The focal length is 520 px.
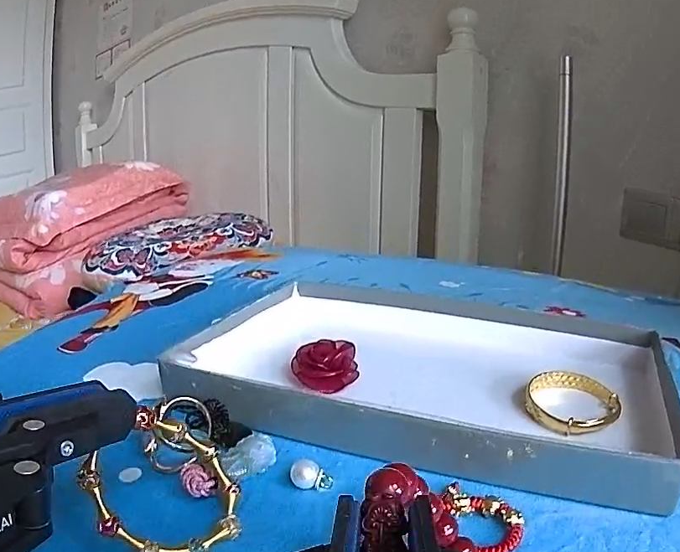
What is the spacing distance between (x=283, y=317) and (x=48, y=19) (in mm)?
2399

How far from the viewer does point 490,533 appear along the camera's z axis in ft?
0.62

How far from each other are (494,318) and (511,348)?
27mm

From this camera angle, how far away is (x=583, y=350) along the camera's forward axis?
34.7cm

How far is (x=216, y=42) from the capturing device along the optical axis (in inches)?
49.41

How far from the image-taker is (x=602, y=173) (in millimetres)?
821

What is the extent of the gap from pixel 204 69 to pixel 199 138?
19.6 centimetres

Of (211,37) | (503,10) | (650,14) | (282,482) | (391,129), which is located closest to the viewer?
(282,482)

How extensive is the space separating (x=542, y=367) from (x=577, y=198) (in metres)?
0.63

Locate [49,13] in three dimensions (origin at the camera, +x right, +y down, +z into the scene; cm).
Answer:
(-135.9, -131.2, 193.7)

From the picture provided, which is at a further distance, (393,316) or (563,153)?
(563,153)

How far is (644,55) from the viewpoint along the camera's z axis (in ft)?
2.39

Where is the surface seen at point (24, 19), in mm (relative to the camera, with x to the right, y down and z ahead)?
(-1434, -1262, 1846)

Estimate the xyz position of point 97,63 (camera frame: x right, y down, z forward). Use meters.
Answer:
(-0.958, -0.892, 1.789)

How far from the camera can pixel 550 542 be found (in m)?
0.18

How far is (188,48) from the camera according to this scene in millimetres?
1325

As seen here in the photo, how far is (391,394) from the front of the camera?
308 mm

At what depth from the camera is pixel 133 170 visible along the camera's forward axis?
4.278 ft

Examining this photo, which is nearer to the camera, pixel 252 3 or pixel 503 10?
pixel 503 10

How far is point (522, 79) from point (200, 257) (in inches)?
25.64

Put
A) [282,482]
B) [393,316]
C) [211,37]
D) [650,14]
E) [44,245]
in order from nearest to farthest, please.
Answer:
[282,482] → [393,316] → [650,14] → [44,245] → [211,37]

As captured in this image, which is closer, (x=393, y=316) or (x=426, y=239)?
(x=393, y=316)

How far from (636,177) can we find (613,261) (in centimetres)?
16.0
